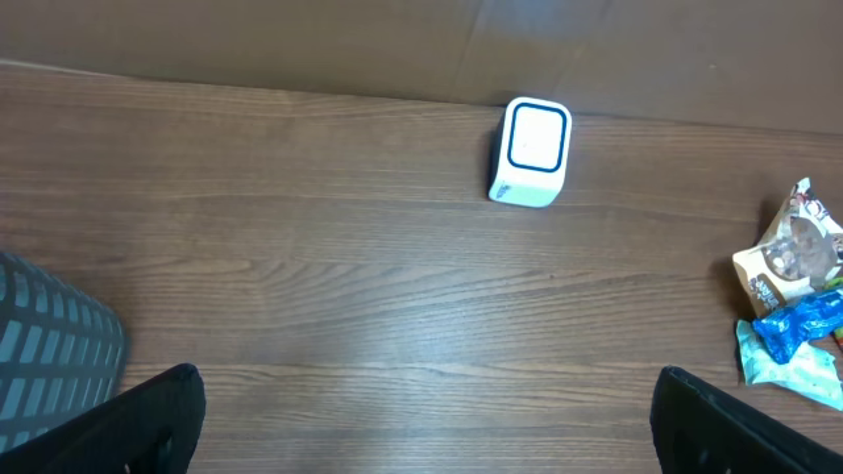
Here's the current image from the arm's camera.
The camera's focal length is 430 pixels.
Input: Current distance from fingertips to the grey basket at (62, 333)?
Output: approximately 37.2 cm
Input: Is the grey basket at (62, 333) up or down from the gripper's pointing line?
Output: down
